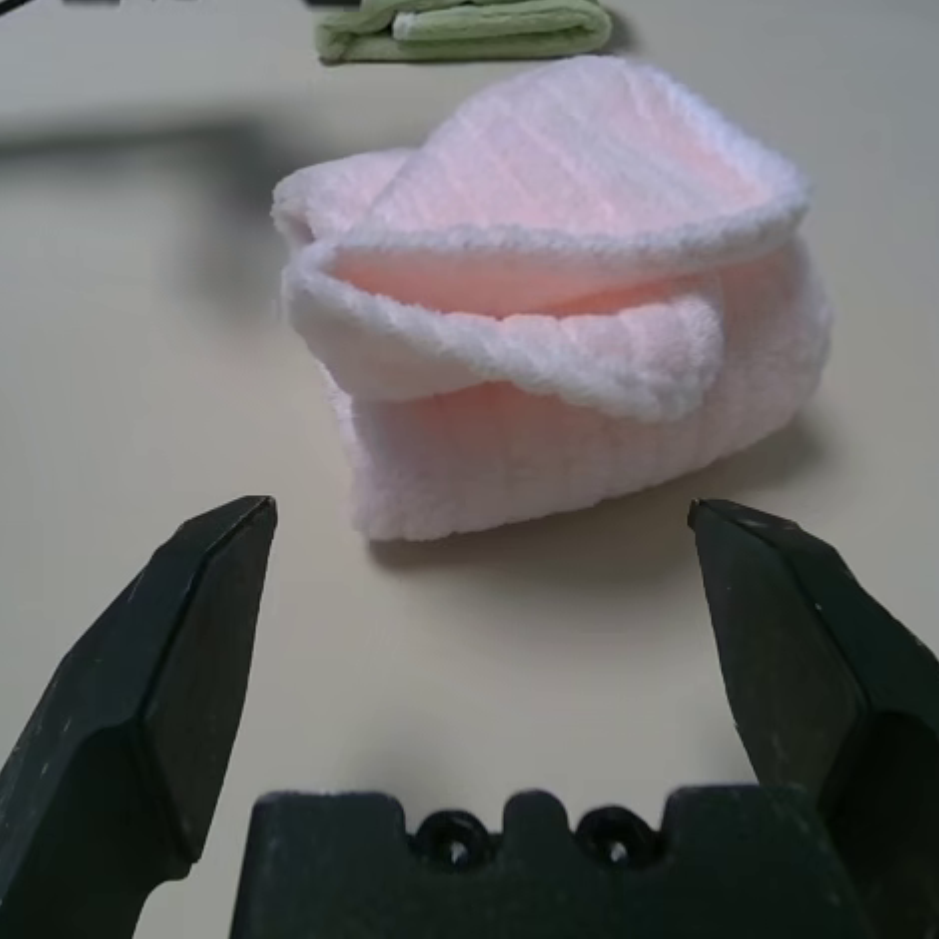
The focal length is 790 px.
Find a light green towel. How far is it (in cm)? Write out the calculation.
Position in the image: (410, 18)
Edge pixels: (320, 22), (607, 16)
Apparent span = √((607 − 320)² + (22 − 16)²) = 287 px
Real span ≈ 16.5 cm
Depth = focal length × real span / apparent span = 790 × 16.5 / 287 = 45.4 cm
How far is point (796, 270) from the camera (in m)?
0.199
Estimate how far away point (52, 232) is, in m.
0.310
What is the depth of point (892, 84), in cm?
42.7
